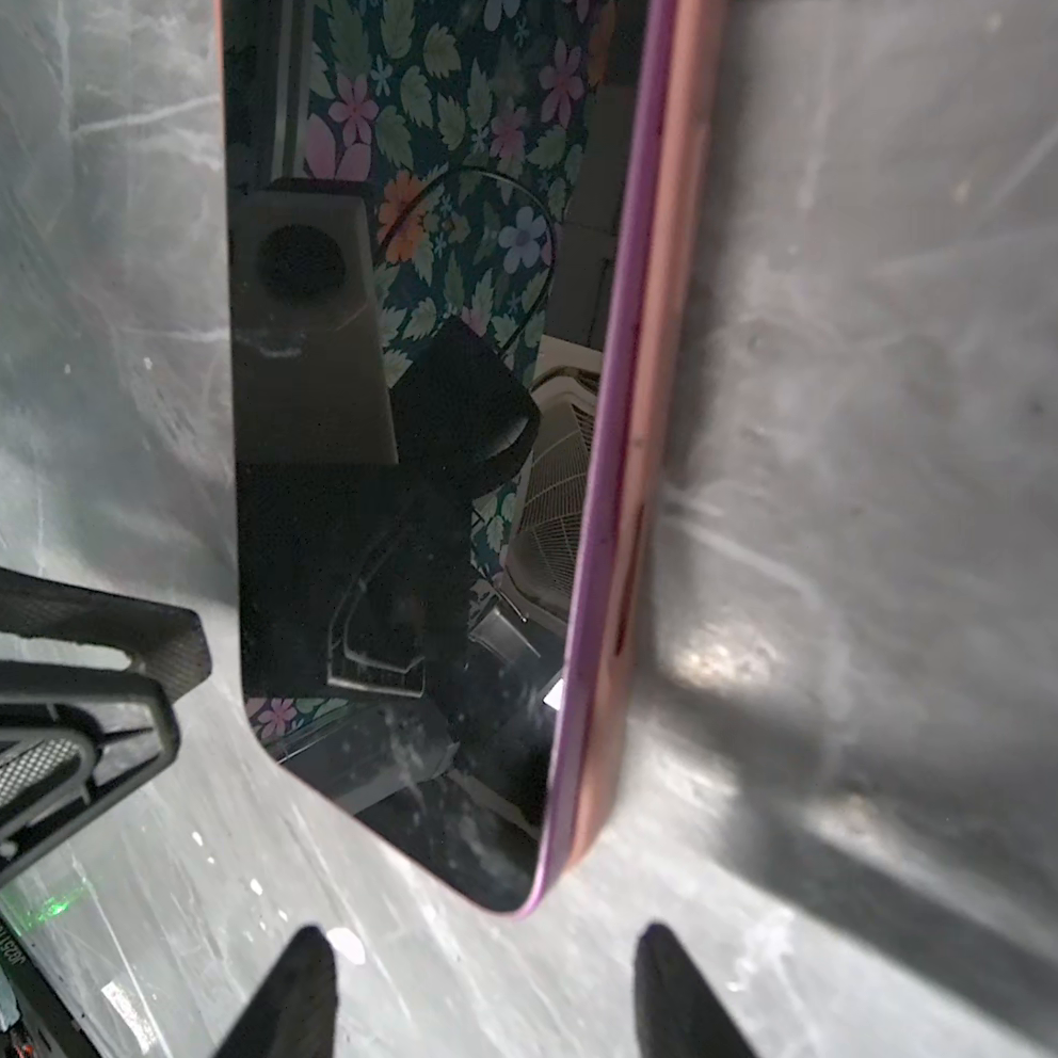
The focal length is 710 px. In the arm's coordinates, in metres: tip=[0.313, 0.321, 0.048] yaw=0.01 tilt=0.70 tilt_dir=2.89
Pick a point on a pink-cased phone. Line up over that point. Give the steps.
Pink-cased phone: pixel (631, 384)
Going straight down, the gripper lands at: (535, 885)
Offset right in the image ~ 0.009 m
Offset up in the image ~ 0.069 m
Image right, in the arm's axes = (cos(yaw), sin(yaw)) = (cos(0.01), sin(0.01)) = (1.000, 0.010)
Image up, in the arm's axes = (-sin(yaw), cos(yaw)) = (-0.010, 1.000)
Move = offset right * image right + offset up * image up = 0.009 * (1.000, 0.010) + 0.069 * (-0.010, 1.000) = (0.008, 0.069) m
Goal = tip + move = (0.313, 0.321) + (0.008, 0.069) = (0.321, 0.390) m
Distance to move = sqrt(0.008**2 + 0.069**2) = 0.069 m
Already lined up (within 0.02 m)? 0.069 >= 0.02, so no
